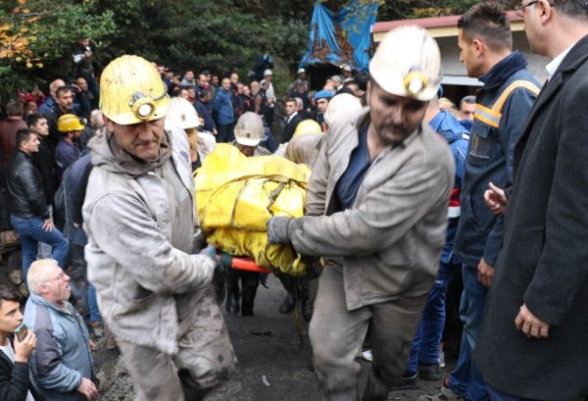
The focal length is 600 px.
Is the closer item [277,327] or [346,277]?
[346,277]

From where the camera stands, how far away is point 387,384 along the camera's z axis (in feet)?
11.2

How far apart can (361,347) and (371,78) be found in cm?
139

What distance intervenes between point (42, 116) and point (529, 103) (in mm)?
7301

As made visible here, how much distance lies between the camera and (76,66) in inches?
607

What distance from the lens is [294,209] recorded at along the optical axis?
376 centimetres

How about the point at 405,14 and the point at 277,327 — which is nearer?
the point at 277,327

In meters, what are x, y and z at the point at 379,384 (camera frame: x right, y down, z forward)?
(0.49, 1.06, 3.42)

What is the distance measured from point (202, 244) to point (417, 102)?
1.86 meters

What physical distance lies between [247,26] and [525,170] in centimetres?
2075

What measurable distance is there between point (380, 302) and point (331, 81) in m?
12.8

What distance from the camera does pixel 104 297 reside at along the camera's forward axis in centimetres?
309

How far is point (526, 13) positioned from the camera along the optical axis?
2.74 metres

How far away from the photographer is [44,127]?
332 inches

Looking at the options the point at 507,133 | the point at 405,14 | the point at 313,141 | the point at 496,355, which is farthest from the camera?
the point at 405,14

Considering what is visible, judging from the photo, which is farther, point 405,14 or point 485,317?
point 405,14

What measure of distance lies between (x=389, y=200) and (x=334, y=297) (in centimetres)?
64

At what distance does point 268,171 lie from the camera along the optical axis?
13.6 feet

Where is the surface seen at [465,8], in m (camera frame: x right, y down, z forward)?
(4.85, -5.42, 16.95)

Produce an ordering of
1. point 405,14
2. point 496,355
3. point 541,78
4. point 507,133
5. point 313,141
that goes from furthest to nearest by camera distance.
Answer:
point 405,14
point 541,78
point 313,141
point 507,133
point 496,355

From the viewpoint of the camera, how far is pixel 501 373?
263 centimetres

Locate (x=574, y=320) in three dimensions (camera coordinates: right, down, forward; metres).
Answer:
(1.17, 0.50, 2.48)

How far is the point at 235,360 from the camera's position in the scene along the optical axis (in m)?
3.54
